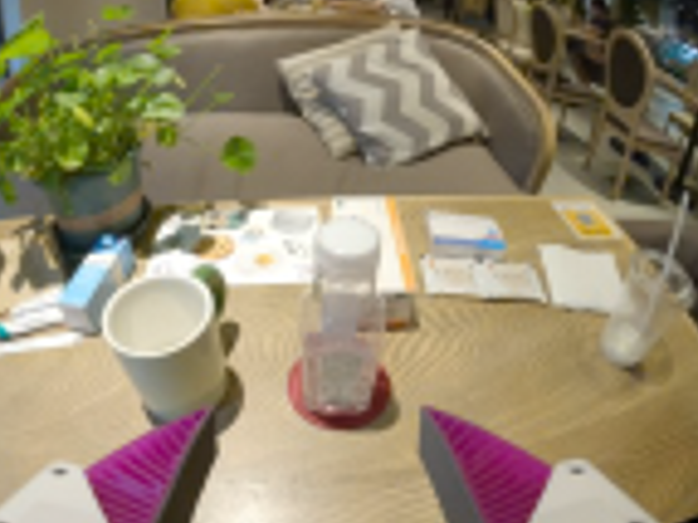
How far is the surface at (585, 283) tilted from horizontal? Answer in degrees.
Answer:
1
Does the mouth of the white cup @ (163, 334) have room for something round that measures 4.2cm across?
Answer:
Yep
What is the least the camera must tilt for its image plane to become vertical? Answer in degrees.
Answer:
40
